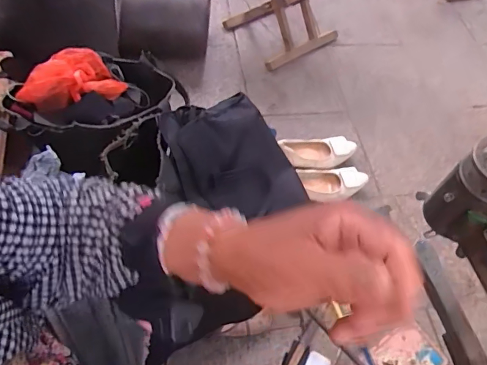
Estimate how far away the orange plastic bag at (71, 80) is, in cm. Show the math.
Edge pixels: (17, 100), (121, 81)
Actual size: about 22.5 cm
Size in pixels = sqrt((121 - 17)^2 + (100 - 81)^2) = 106 px
Focal length: about 430 px
Distance = focal length * actual size / size in pixels = 430 * 22.5 / 106 = 91.3 cm
